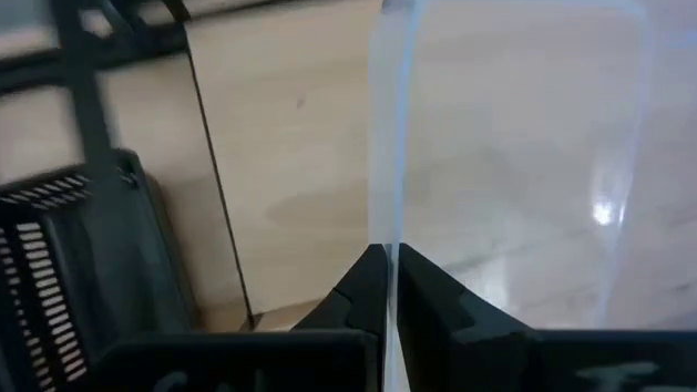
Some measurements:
### Depth of pixel <50, 308> from the viewer?
The scene depth at pixel <50, 308> is 25.9 centimeters.

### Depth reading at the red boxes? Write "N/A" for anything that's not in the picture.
N/A

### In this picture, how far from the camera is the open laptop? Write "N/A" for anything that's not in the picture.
N/A

